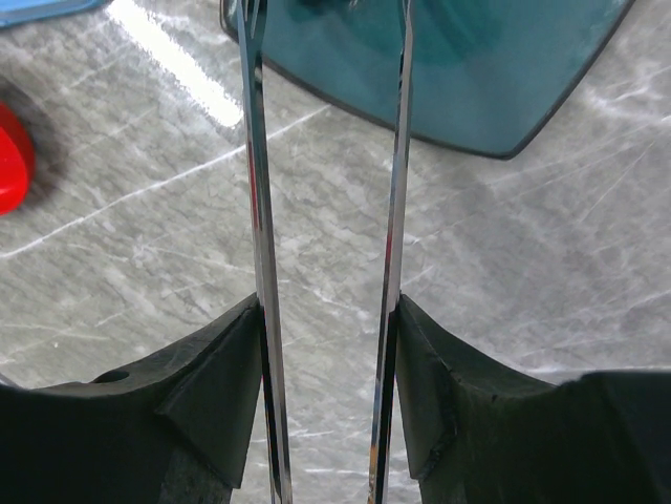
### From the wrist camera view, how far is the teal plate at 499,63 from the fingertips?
Around 5.8in, I'd say.

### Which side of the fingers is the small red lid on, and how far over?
About 7.6in to the left, I think.

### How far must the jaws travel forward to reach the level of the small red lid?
4.7in more.

